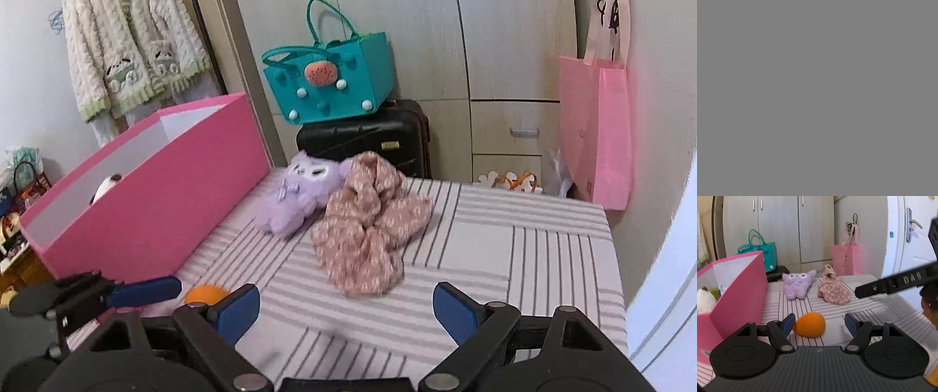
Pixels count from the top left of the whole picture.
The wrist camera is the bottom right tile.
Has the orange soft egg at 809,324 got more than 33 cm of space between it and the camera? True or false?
false
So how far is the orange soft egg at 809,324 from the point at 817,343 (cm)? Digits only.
3.4
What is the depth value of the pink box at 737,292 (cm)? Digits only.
11.4
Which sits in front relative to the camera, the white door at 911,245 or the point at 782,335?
point at 782,335
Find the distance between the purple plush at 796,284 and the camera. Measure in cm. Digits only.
26.6
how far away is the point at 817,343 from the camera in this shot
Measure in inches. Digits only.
6.4
